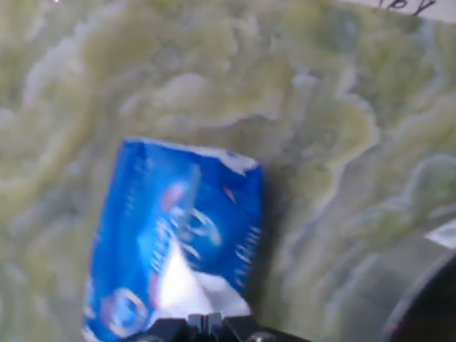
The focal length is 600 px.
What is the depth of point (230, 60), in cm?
43.1
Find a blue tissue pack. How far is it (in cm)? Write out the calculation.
Pixel: (183, 194)
Endpoints: (95, 237), (252, 261)
Size in pixels = √((252 − 95)² + (261 − 237)²) = 159 px
Real size ≈ 10.8 cm
Distance = focal length × real size ÷ size in pixels = 600 × 10.8 ÷ 159 = 40.8 cm
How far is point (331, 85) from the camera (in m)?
0.436
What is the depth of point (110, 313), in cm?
39.8
